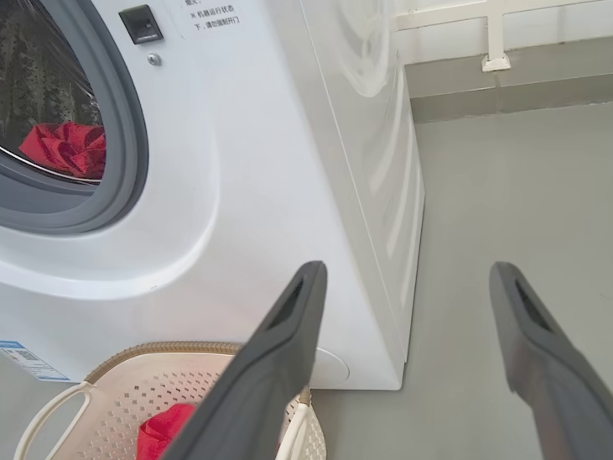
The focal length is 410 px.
Range to pixel (318, 394)? No need to be exact. Spell it out. Answer: Fifty-five centimetres
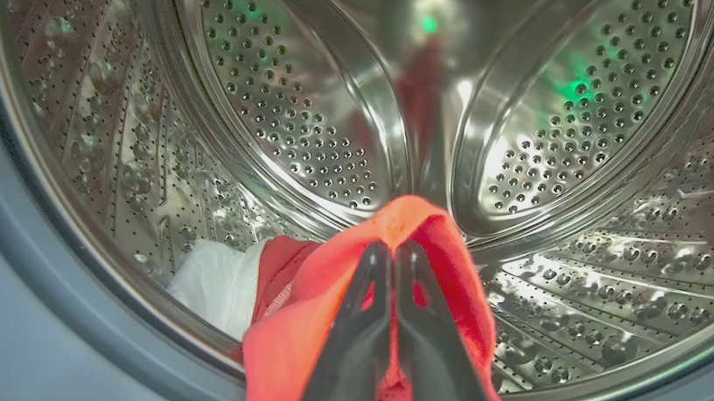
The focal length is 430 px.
Range to pixel (9, 376)? No need to be exact. Spell it out. Answer: Fifteen centimetres
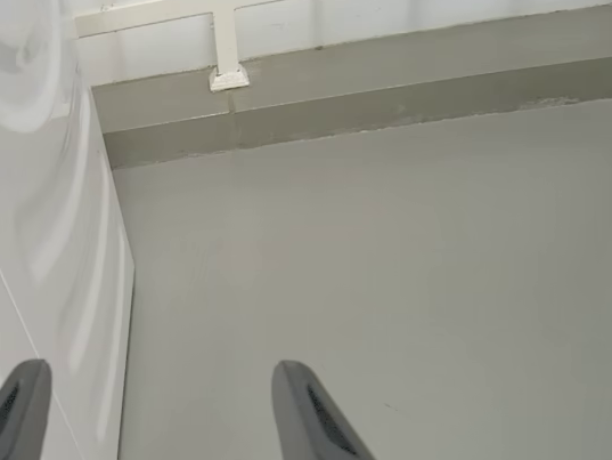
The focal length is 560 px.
Range to pixel (46, 327)? No need to be exact. Spell it out. Answer: Thirty-four centimetres
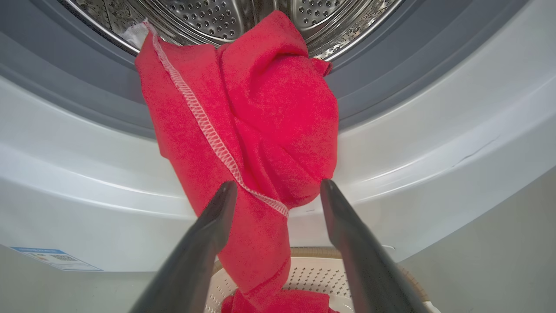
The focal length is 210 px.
Range to pixel (261, 254)? No need to be exact. Spell it out. Answer: Fourteen centimetres
